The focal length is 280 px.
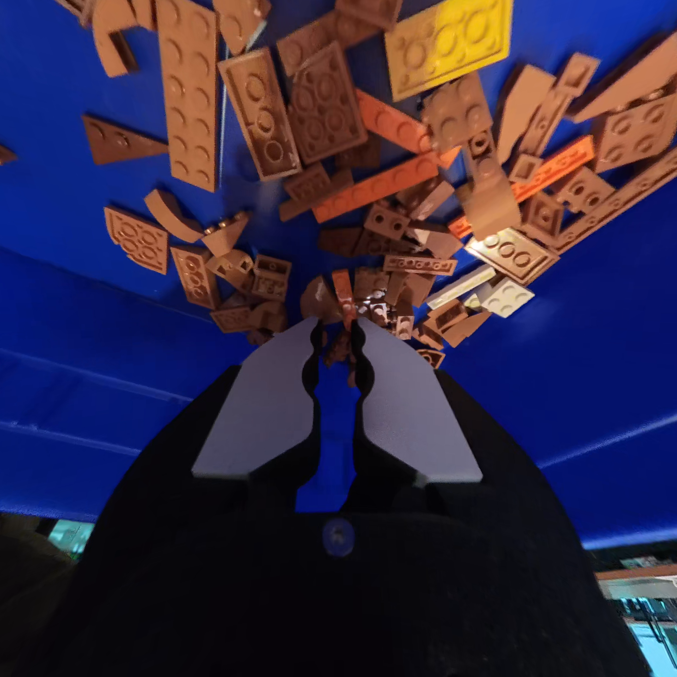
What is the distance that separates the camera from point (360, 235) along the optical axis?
0.12 meters

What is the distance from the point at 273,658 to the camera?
38 millimetres

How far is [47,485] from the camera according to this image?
104 mm

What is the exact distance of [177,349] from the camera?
149 millimetres

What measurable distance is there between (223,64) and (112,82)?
41mm

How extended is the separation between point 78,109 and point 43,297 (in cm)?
8.8

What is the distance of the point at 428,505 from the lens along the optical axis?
0.207 feet

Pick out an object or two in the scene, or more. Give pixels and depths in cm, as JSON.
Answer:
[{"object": "blue bin", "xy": [109, 385], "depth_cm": 12.8}, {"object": "yellow plate", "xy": [446, 43], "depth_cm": 8.0}]

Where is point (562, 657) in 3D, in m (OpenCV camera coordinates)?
(0.030, 0.043, 0.038)

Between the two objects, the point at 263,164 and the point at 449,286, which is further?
the point at 449,286

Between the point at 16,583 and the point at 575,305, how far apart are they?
37.6 centimetres

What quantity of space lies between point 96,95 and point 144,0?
0.119ft

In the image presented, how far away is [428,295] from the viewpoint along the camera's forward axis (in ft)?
0.48

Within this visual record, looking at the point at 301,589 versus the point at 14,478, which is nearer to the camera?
the point at 301,589

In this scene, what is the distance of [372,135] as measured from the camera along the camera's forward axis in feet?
0.33

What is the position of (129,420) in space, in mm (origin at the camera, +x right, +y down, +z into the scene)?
(-91, 36, 124)

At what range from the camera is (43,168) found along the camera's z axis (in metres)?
0.11

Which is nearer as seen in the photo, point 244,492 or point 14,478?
point 244,492
